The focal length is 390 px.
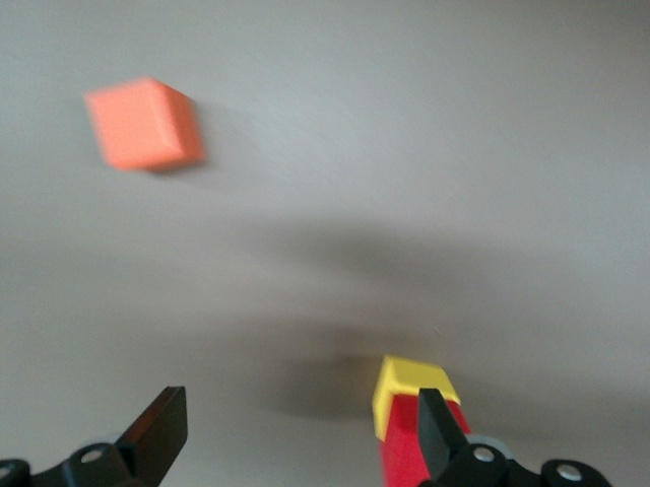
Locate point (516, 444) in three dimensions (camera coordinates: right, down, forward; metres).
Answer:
(0.167, 0.175, 0.345)

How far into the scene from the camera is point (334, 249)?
1.048ft

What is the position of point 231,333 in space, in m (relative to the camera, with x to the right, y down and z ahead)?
(-0.083, 0.073, 0.336)

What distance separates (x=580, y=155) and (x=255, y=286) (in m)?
0.275

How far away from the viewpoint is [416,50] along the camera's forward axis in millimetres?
290

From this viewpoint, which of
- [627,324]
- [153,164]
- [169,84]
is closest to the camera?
[153,164]

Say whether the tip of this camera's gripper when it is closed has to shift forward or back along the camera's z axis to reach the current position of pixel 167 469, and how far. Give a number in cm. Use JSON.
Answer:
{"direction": "back", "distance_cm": 3.1}

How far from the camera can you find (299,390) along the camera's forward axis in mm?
343

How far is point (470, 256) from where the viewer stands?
0.316 metres

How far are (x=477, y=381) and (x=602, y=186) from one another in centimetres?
18.6

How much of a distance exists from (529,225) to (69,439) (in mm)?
447

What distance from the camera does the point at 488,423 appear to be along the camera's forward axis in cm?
34.3

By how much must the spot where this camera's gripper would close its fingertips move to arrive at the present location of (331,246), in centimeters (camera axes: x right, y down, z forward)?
(1.3, -6.4, 15.5)

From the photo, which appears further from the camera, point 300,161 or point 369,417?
point 369,417

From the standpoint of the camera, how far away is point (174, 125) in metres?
0.271

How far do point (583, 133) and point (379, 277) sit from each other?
190 millimetres

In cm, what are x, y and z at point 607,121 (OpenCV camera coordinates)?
(21.0, -9.5, 29.3)

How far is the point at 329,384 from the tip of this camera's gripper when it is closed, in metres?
0.186

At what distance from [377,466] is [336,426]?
0.176 ft

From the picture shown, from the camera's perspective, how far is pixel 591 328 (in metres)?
0.323

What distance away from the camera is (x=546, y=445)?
13.55 inches

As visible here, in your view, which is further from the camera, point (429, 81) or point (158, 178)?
point (158, 178)

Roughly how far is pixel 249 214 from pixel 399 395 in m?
0.181

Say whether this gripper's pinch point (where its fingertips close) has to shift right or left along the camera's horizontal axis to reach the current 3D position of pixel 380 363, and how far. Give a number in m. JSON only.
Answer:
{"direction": "right", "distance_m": 0.055}

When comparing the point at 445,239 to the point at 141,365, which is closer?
the point at 445,239

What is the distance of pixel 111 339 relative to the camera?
342 millimetres

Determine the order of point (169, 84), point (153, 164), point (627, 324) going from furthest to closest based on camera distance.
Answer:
point (627, 324) → point (169, 84) → point (153, 164)
